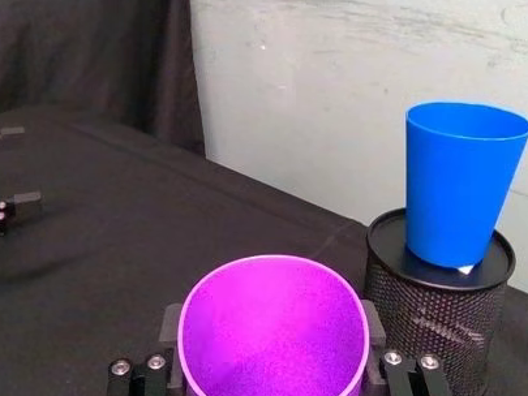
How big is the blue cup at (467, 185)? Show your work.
Physical size ≈ 9.4 cm
Edges: (467, 266), (469, 105)
Size in the image = sqrt((469 - 467)^2 + (266 - 105)^2) = 161 px
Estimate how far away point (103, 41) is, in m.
0.877
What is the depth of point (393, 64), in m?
0.721
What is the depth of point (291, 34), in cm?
84.2
